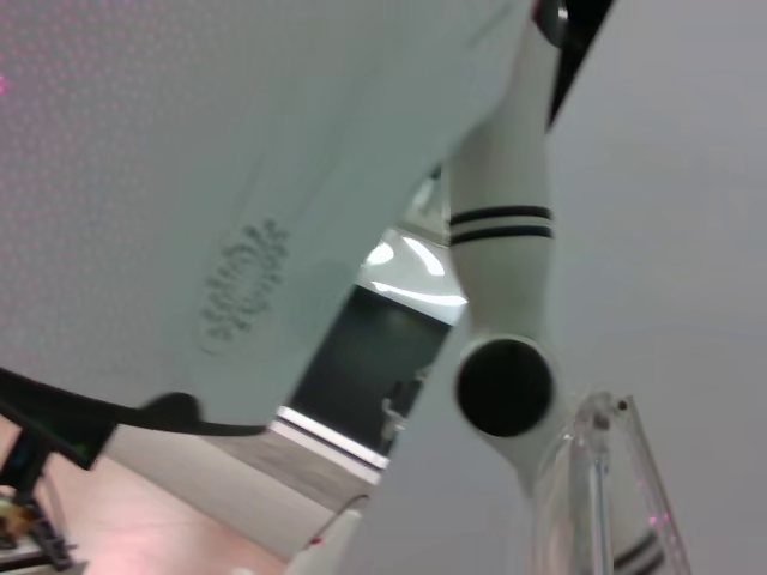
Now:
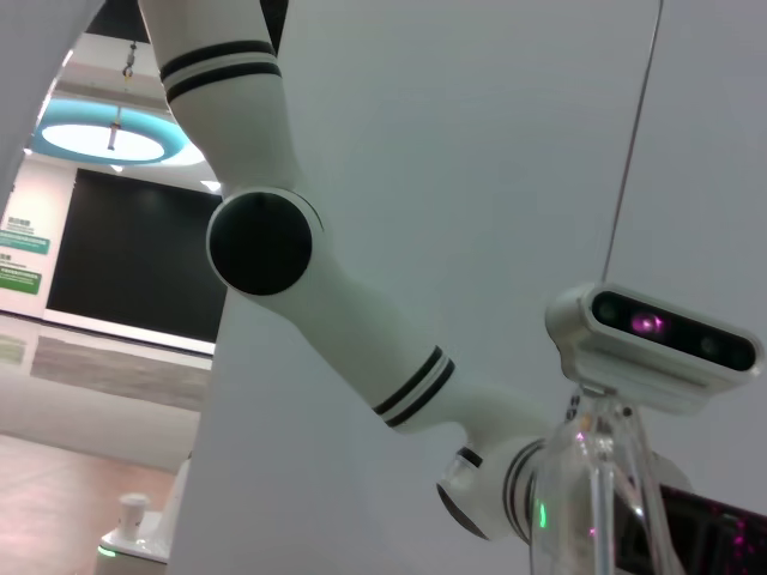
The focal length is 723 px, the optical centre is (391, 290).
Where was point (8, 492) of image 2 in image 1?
[131, 532]
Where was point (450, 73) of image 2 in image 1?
[676, 248]
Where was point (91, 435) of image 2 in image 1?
[215, 497]
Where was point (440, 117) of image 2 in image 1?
[658, 288]
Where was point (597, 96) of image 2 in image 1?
out of view
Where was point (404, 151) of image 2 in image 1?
[614, 312]
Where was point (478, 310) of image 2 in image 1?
[664, 491]
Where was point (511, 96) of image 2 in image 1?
[736, 282]
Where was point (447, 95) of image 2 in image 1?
[669, 268]
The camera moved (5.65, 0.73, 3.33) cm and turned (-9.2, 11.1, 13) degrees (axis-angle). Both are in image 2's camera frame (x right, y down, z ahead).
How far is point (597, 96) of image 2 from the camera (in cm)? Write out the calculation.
Same point in image 1: out of view, so can't triangulate
Estimated depth: about 74.3 cm
